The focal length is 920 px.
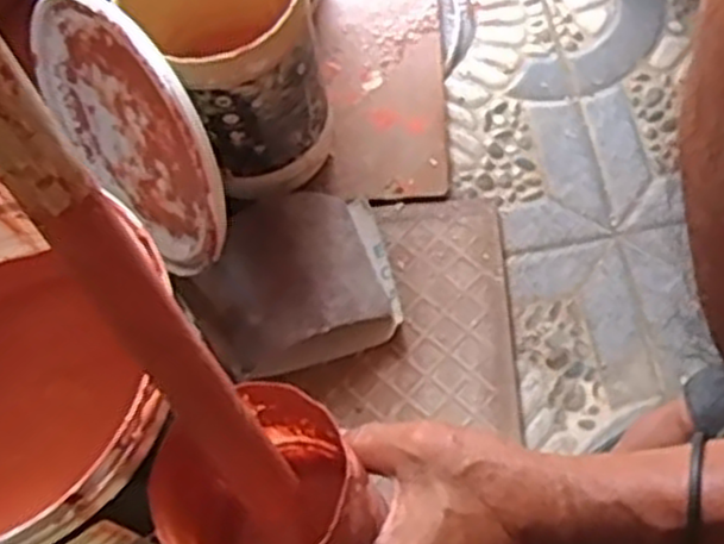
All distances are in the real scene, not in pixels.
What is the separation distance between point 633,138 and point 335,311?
0.793 feet

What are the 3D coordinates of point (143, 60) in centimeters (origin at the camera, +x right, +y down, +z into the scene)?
(-11.2, -10.9, 47.8)

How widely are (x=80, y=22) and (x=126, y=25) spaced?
0.057m

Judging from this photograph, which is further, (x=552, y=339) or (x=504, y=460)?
(x=552, y=339)

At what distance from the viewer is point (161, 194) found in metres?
0.568

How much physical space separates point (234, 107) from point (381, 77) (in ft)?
0.523

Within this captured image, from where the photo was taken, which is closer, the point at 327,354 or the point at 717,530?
the point at 717,530

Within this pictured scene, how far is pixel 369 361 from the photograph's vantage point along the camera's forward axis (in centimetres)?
56.7

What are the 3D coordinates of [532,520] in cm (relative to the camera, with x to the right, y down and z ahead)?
(7.2, 10.4, 38.6)

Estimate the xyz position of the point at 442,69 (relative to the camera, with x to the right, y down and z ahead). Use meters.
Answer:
(0.058, -0.145, 0.655)

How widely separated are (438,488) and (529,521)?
1.60 inches

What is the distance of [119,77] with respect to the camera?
0.530 metres

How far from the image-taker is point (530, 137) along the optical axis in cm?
63.2

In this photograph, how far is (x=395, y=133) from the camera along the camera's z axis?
2.080 feet

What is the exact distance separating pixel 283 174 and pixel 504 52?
0.626 ft

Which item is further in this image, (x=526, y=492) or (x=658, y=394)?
(x=658, y=394)

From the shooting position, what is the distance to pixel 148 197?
0.582 metres

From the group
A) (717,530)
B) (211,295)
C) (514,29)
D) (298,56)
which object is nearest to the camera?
(717,530)

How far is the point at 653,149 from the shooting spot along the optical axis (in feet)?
2.022

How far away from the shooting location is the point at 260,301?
568 mm

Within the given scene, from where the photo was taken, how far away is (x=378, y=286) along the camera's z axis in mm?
571

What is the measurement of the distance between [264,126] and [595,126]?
234 mm

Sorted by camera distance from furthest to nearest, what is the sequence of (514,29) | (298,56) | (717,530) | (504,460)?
(514,29) > (298,56) > (504,460) > (717,530)
